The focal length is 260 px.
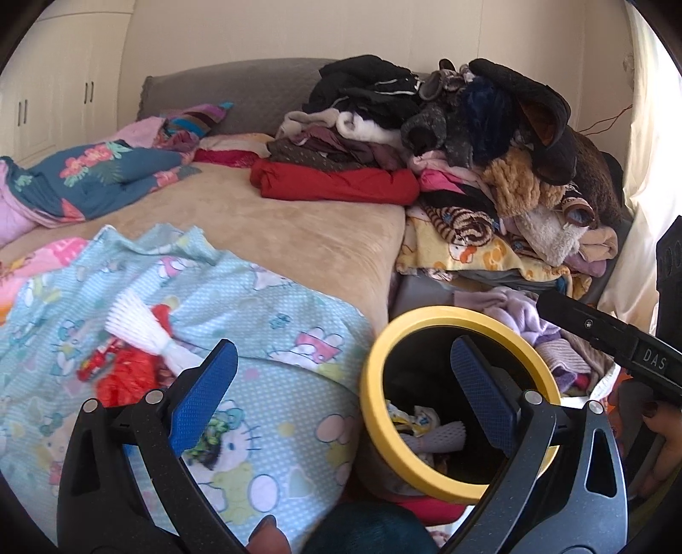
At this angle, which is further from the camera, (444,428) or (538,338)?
(538,338)

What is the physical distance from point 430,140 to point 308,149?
39.1cm

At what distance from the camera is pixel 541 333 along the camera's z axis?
503 mm

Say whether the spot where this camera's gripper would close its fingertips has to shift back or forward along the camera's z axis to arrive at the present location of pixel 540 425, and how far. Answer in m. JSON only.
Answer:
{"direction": "back", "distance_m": 0.080}

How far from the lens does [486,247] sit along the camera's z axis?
2.480ft

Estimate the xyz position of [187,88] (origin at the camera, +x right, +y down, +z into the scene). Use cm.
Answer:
(-106.2, -126.4, 125.5)

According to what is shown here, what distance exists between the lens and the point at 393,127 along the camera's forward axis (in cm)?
80.4

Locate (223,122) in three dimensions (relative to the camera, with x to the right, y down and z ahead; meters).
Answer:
(-0.714, -0.908, 1.301)

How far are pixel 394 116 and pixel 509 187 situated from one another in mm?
438

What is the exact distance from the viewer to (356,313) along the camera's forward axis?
38.9 centimetres

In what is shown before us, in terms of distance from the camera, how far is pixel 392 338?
0.973 feet

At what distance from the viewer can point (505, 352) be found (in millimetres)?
322

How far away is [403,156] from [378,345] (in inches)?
30.10

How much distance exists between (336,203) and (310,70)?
1.00m

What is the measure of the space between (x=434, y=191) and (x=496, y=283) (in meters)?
0.37

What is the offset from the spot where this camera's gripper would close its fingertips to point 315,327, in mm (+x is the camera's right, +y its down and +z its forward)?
(-31, 33, 180)

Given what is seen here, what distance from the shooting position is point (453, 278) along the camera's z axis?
85.3 centimetres

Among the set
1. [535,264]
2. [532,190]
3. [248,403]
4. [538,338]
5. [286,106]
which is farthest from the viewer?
[286,106]

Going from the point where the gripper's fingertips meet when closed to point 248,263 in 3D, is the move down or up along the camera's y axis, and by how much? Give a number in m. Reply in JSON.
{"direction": "up", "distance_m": 0.047}

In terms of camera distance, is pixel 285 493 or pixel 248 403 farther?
pixel 248 403

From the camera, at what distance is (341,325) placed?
315 millimetres

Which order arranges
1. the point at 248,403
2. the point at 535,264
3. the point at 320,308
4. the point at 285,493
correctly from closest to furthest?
the point at 285,493
the point at 248,403
the point at 320,308
the point at 535,264

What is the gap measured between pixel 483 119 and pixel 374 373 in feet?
2.63

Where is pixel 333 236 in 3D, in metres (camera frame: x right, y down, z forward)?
(-0.015, -0.075, 0.565)

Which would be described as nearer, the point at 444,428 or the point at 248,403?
the point at 248,403

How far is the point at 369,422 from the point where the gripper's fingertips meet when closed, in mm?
129

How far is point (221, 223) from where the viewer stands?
0.56 meters
